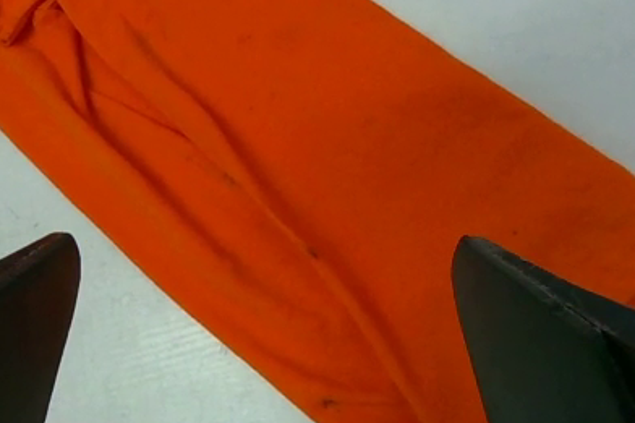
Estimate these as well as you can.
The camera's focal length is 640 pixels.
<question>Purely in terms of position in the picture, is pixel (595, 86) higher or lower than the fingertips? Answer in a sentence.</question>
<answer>Pixel (595, 86) is higher in the picture.</answer>
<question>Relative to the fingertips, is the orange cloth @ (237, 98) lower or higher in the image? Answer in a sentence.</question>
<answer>In the image, the orange cloth @ (237, 98) appears higher than the fingertips.</answer>
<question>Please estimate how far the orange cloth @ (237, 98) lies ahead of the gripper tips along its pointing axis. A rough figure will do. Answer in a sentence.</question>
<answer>The axial distance from the jaws to the orange cloth @ (237, 98) is 18 cm.</answer>
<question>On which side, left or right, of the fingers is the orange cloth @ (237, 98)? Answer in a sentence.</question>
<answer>Relative to my fingers, the orange cloth @ (237, 98) is on my left.</answer>
